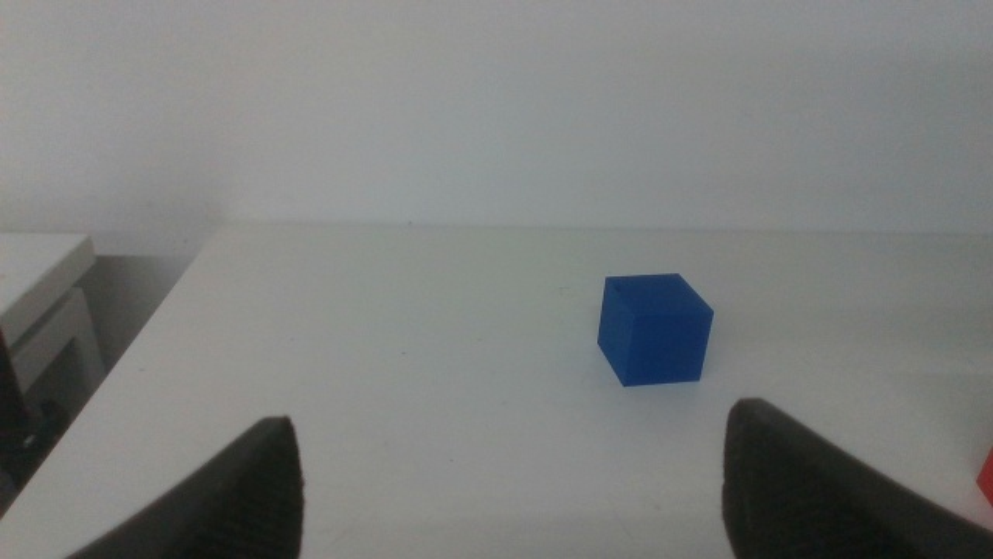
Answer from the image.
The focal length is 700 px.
Relative to my gripper, is the blue cube on the left or the right?
=> right
Would moving the gripper 70 centimeters in its pointing direction leave it still before the blue cube?
=> Nope
